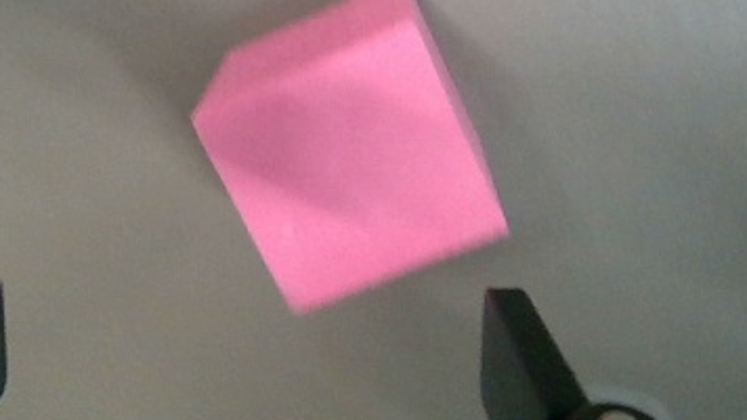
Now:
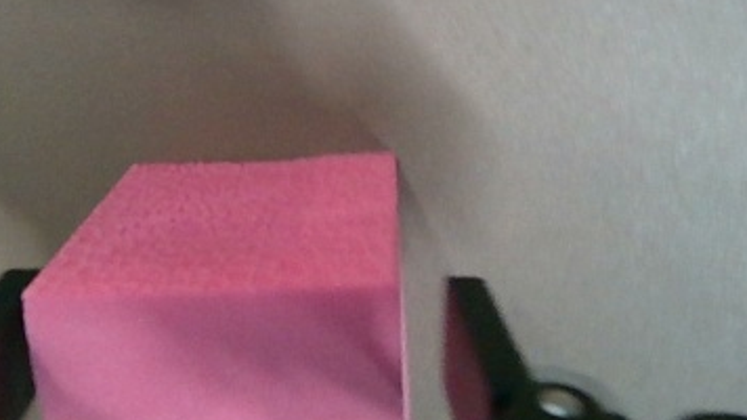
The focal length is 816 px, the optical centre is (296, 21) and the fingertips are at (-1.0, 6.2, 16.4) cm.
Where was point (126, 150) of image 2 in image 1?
[220, 40]
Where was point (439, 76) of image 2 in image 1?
out of view
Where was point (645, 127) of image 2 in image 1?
out of view
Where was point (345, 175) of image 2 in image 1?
out of view
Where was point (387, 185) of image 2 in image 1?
out of view
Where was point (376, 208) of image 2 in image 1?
[400, 3]
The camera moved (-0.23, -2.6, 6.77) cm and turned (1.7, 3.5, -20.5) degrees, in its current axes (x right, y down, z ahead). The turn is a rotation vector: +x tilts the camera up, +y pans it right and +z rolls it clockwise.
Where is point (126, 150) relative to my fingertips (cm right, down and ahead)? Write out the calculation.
Match in image 1: (220, 40)
Lens distortion: small
Without the rotation = (220, 40) rotated by (-1.7, -3.5, 20.5) degrees = (164, 27)
Shift in y = 27 - 150 = -123 px
Pixels from centre = 27 - 21 = 6 px
Depth = (focal length * move down - pixels from centre * move ahead) / shift = (816 * (-2.6) - 6 * 6.77) / (-123) = (-2121.6 - 40.62) / (-123) = -2162.22 / (-123) = 17.6 cm
Right of the camera = (x - centre x) * depth / focal length = (126 - 296) * 17.6 / 816 = -3.7 cm
Down from the camera = (y - centre y) * depth / focal length = (150 - 21) * 17.6 / 816 = 2.8 cm
Offset = (right, down, depth) - fingertips = (-3.7, 2.8, 17.6) - (-1.0, 6.2, 16.4) = (-2.7, -3.4, 1.2) cm
Is that point where the fingertips would close? no
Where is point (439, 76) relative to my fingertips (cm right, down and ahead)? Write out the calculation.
Match in image 1: out of view, so can't triangulate
Depth ~ 17.4 cm
Right of the camera = (x - centre x) * depth / focal length = (439 - 296) * 17.4 / 816 = 3.0 cm
Down from the camera = (y - centre y) * depth / focal length = (76 - 21) * 17.4 / 816 = 1.2 cm
Offset = (right, down, depth) - fingertips = (3.0, 1.2, 17.4) - (-1.0, 6.2, 16.4) = (4.0, -5.0, 1.0) cm
Is that point where the fingertips would close? no
